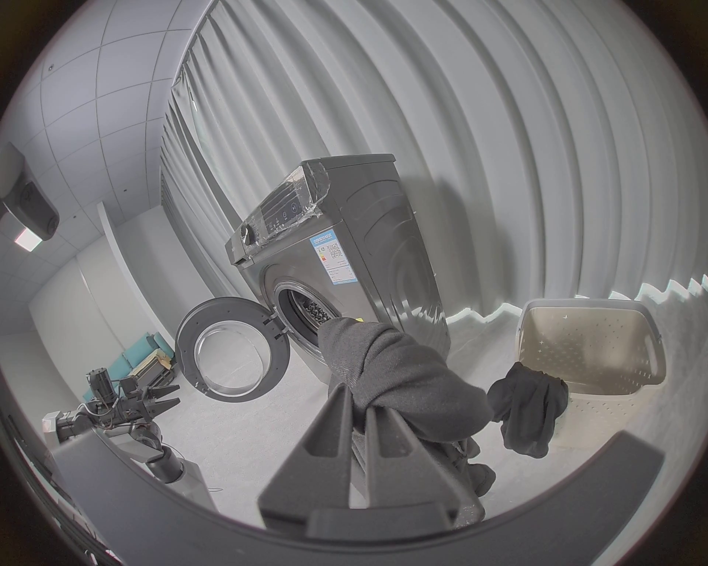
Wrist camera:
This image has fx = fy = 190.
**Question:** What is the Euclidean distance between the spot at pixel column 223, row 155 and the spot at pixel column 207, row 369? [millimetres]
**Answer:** 1530

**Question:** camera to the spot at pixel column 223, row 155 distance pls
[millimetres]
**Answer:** 1155

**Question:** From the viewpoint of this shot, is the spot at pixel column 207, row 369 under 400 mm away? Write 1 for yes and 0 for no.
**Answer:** 0

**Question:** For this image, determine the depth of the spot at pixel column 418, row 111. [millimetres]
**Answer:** 552

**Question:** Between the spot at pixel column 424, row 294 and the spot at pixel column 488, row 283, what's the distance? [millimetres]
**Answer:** 423

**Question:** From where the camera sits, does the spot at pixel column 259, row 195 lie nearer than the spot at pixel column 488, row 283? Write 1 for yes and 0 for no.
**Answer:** 0

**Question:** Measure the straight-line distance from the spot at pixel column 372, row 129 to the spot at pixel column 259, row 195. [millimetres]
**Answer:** 969

